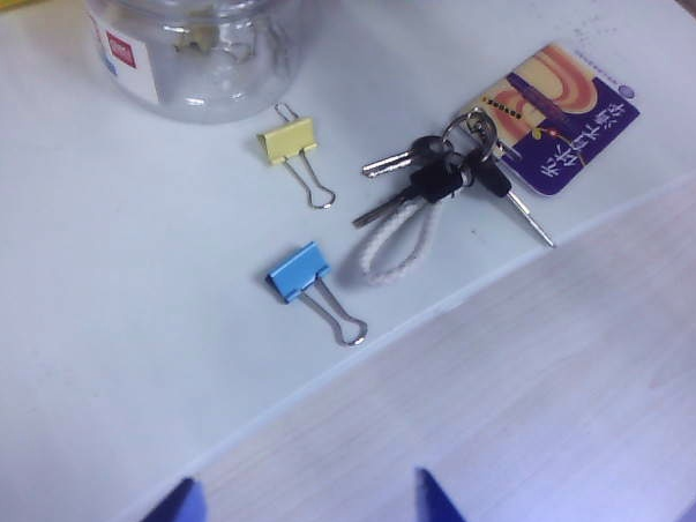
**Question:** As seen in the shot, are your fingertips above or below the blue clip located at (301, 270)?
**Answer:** below

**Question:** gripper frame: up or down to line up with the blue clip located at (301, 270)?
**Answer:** down

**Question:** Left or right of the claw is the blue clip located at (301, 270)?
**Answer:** left

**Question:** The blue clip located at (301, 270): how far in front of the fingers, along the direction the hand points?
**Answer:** 0.136 meters

